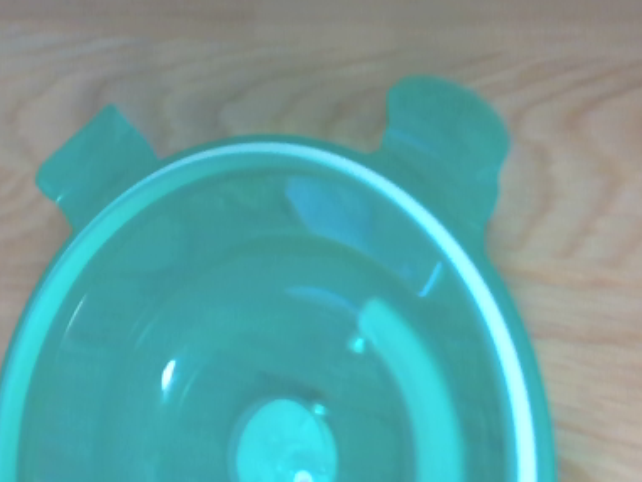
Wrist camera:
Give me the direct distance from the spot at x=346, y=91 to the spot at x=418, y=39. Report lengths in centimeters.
2.4 centimeters

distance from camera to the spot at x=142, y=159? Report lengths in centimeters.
30.1 centimeters

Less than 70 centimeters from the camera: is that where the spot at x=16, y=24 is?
Yes

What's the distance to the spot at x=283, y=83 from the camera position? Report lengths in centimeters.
28.8 centimeters

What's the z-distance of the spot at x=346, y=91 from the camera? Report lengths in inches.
10.9 inches

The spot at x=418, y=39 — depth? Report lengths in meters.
0.266 meters

